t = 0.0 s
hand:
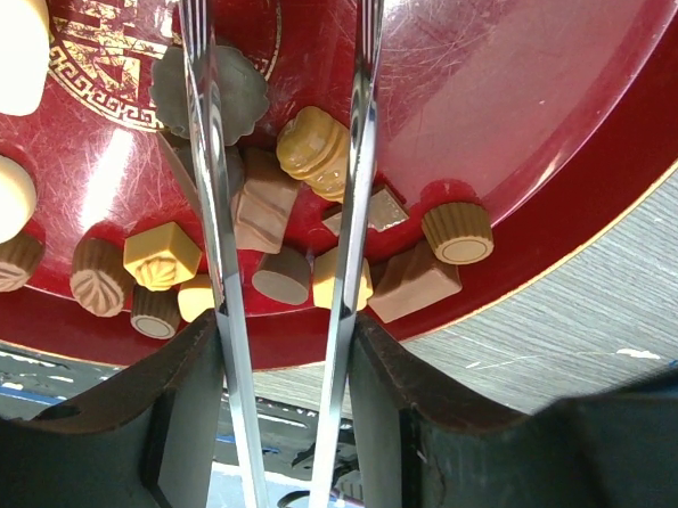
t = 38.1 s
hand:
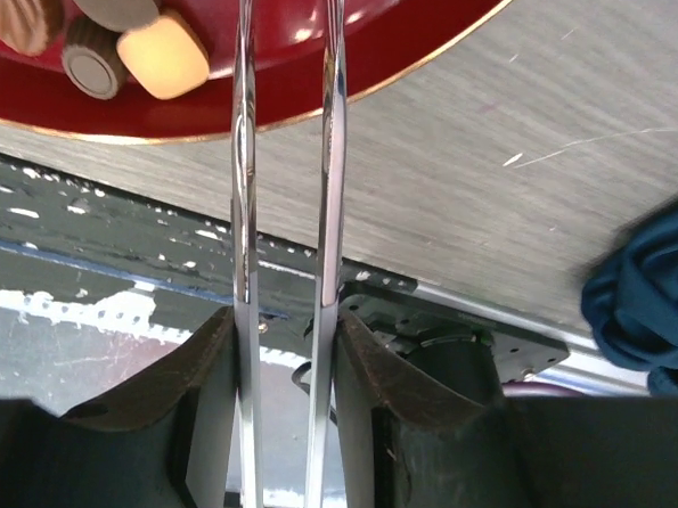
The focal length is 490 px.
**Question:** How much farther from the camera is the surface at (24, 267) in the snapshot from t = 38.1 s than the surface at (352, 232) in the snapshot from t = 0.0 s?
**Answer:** 141 millimetres.

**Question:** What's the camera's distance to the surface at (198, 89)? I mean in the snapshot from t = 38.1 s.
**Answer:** Approx. 182 millimetres.

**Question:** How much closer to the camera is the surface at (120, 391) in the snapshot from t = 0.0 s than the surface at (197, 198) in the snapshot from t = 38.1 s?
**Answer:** 160 millimetres.

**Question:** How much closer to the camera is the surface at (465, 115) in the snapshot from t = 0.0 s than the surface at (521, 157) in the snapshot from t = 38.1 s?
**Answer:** 79 millimetres.

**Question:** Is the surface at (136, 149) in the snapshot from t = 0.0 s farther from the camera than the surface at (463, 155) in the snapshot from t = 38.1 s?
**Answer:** No.

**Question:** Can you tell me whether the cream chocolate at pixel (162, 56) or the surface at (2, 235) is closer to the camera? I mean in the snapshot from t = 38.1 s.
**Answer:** The cream chocolate at pixel (162, 56).

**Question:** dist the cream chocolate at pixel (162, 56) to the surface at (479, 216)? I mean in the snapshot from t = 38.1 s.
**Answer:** Approx. 177 millimetres.

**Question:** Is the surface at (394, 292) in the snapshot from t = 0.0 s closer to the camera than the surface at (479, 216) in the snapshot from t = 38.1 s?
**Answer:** Yes.

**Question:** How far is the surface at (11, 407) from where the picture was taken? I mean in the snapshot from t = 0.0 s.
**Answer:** Approx. 290 millimetres.

